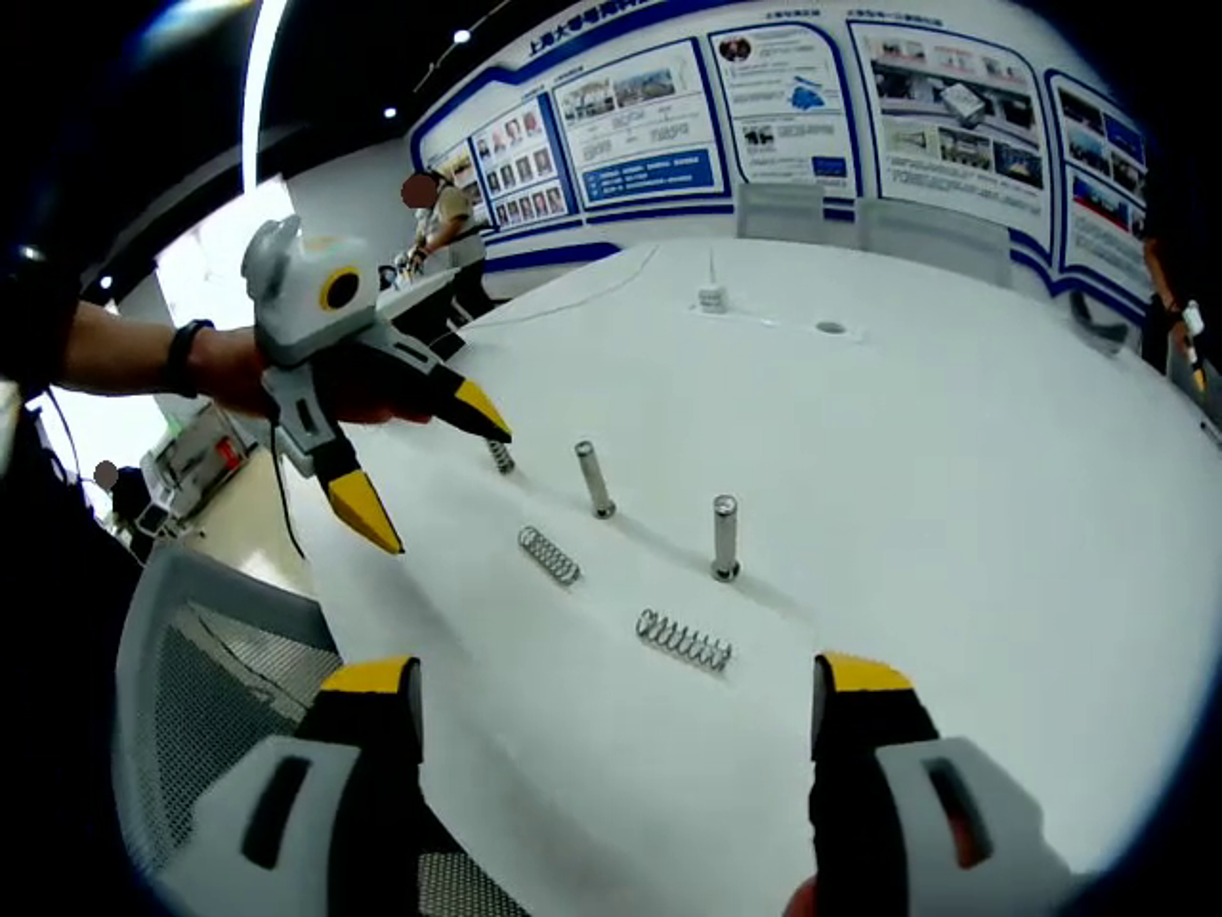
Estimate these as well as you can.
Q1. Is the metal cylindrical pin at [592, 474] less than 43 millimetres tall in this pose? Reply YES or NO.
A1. NO

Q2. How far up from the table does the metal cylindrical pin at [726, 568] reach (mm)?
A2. 58 millimetres

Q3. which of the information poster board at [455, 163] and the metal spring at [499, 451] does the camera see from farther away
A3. the information poster board

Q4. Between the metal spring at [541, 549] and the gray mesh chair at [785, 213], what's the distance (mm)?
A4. 1996 millimetres

